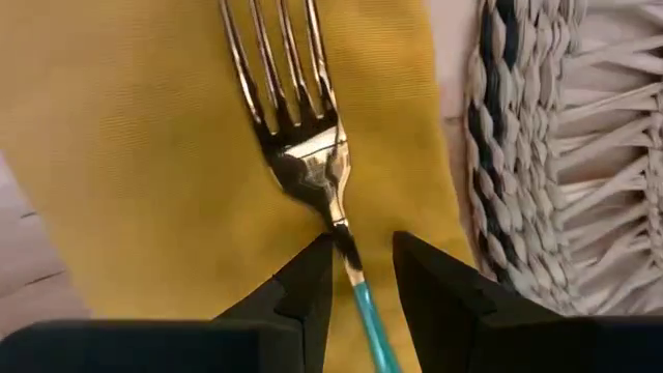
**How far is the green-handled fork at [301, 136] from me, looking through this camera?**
96 millimeters

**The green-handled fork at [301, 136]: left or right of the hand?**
Left

